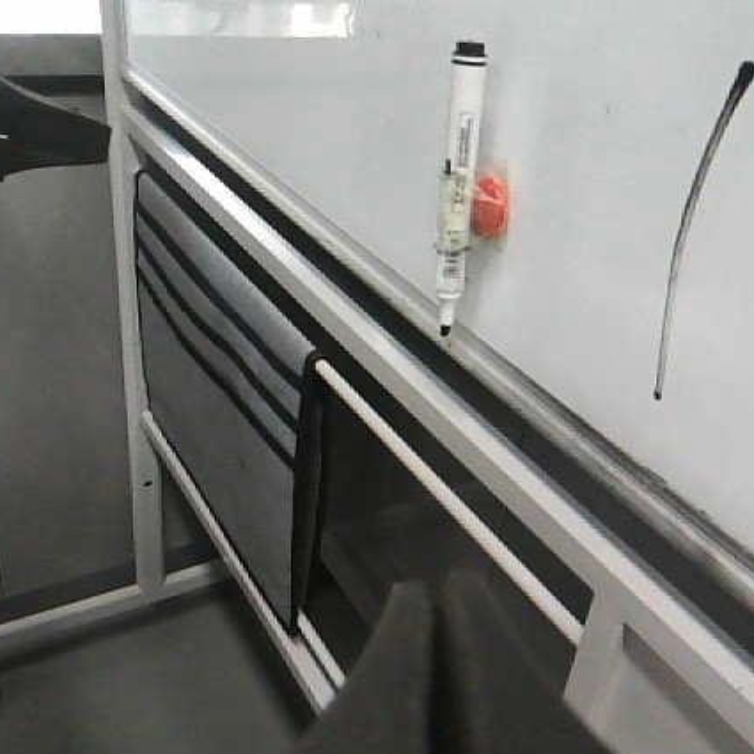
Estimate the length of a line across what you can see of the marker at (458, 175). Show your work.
True size ≈ 13.7 cm
Edge pixels: (443, 336), (471, 41)
Size in the image = √((471 - 443)² + (336 - 41)²) = 296 px
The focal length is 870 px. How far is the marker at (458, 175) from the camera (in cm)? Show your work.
Distance from the camera = focal length · true size / size in the image = 870 · 13.7 / 296 = 40.3 cm
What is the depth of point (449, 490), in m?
0.521
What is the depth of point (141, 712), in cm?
127.9
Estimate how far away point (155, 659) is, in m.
1.361
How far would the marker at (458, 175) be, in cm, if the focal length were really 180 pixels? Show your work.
Distance from the camera = focal length · true size / size in the image = 180 · 13.7 / 296 = 8.3 cm
